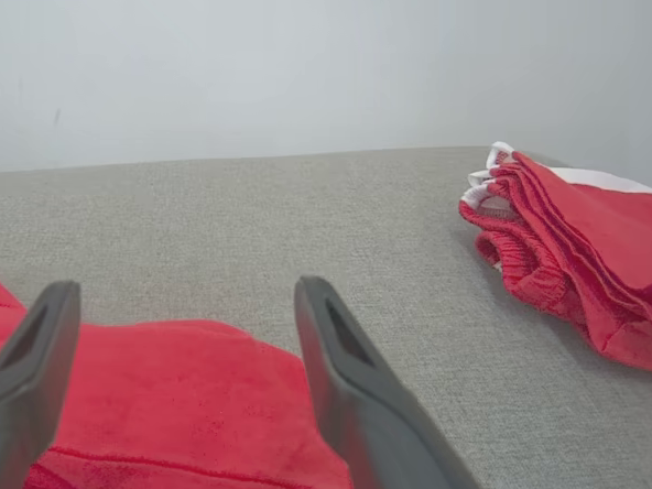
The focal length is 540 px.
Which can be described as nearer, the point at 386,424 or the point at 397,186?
the point at 386,424

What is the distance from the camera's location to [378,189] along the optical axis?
0.425 metres

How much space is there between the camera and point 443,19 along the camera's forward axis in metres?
0.622

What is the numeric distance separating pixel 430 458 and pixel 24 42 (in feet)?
1.998

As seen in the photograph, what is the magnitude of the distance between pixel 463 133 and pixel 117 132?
0.407 metres

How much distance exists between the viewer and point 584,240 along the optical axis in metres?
0.290

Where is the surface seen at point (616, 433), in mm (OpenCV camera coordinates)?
(120, 80, 248)

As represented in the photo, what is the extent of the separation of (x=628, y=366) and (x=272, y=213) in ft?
0.700

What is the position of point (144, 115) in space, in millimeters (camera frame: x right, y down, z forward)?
(-203, -149, 593)

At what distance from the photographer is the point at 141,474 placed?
0.153 m

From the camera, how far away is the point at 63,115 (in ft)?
1.873

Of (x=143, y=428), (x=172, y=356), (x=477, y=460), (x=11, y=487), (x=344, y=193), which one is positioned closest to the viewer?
(x=11, y=487)

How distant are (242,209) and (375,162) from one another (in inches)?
6.14

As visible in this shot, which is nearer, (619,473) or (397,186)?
(619,473)

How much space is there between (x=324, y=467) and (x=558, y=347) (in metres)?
0.157

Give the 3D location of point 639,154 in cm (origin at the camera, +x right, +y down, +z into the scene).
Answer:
(38.2, -11.0, 76.3)

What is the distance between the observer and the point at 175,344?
0.632 ft

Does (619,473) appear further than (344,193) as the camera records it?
No

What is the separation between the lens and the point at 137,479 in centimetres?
15.2

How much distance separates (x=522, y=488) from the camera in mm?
219

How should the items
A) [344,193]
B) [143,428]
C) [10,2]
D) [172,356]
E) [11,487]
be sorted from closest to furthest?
1. [11,487]
2. [143,428]
3. [172,356]
4. [344,193]
5. [10,2]

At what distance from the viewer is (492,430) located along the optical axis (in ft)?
0.785

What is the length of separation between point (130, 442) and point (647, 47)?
2.401ft
